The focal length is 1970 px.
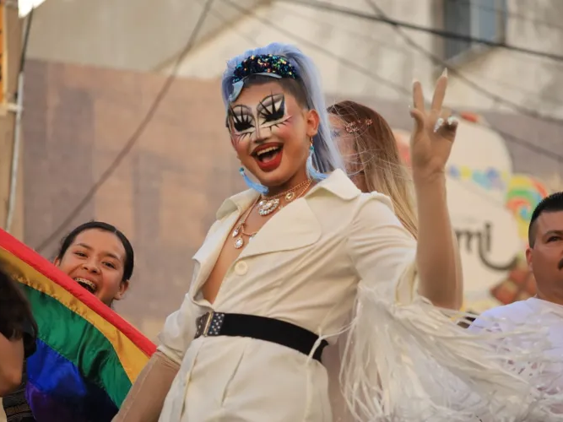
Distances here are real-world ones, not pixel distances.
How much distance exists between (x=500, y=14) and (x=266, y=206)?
48.2 ft

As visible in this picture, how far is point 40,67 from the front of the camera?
15.5 metres

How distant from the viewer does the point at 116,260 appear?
270 inches

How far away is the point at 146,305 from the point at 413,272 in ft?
38.1

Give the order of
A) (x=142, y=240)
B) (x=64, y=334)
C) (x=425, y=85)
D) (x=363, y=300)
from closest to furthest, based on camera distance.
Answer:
(x=363, y=300) < (x=64, y=334) < (x=142, y=240) < (x=425, y=85)

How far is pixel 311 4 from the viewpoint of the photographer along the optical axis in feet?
58.9

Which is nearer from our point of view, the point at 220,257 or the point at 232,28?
the point at 220,257

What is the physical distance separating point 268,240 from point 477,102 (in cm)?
1432

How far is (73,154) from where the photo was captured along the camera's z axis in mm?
15415

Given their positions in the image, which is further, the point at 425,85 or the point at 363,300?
the point at 425,85

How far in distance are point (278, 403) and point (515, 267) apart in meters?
13.6

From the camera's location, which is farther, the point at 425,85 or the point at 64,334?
the point at 425,85

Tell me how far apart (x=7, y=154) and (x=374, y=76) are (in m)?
4.73

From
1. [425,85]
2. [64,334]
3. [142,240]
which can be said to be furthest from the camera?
[425,85]

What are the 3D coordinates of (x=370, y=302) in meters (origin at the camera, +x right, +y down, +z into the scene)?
(0.18, 0.19, 3.99)

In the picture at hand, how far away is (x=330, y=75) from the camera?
17.8 metres

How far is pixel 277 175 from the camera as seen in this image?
14.6ft

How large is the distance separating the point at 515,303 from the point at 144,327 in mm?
8879

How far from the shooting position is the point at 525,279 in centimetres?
1751

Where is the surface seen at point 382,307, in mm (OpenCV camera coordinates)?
(201, 192, 3908)

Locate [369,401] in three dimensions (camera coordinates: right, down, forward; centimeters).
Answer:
(17, 38, 389)

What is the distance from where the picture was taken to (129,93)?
630 inches

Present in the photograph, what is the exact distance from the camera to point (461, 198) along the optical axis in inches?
689
